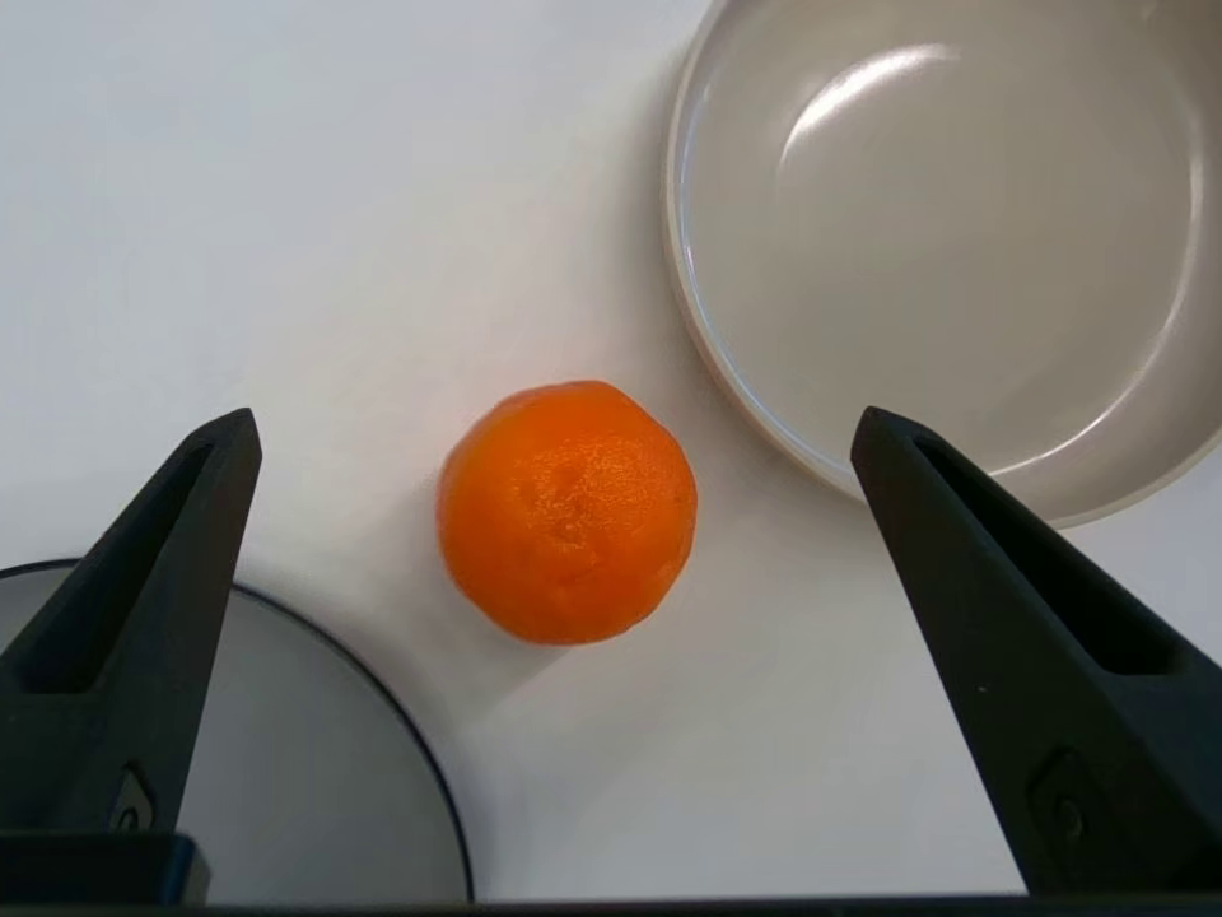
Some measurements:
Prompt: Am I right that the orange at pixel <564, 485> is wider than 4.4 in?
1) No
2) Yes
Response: 1

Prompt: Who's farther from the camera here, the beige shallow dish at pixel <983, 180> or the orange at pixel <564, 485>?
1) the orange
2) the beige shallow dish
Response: 2

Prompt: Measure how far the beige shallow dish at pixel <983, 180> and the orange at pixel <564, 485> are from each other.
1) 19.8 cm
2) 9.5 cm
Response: 1

